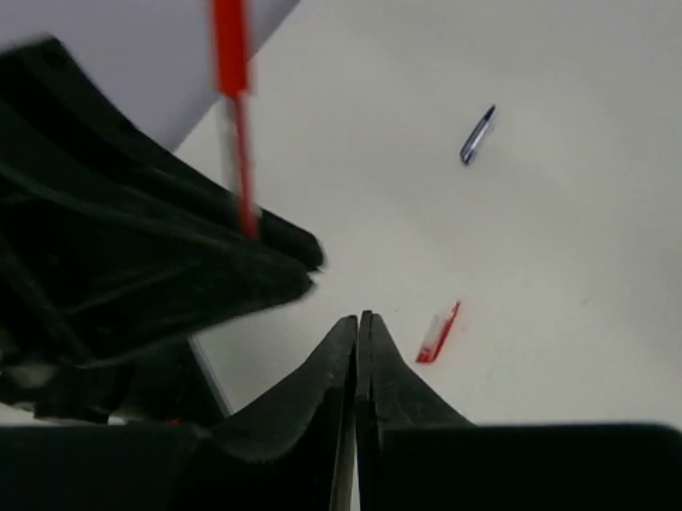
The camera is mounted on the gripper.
what depth is the point at [69, 165] at
Use m. Digits only. Answer: 0.165
Distance of the point at [489, 259] from the lens? Use m. Digits only. Answer: 0.380
Going by depth from the camera, is the point at [153, 346] the nearer one relative to the point at [624, 61]? Yes or no? Answer: yes
Need depth of the point at [88, 195] from the camera. Use m. Digits only. Answer: 0.162
Camera distance of the point at [394, 263]? Use m. Digits only. Answer: 0.426
So how far away from us is the point at [339, 81] in this picture? Use m. Digits only. Answer: 0.535
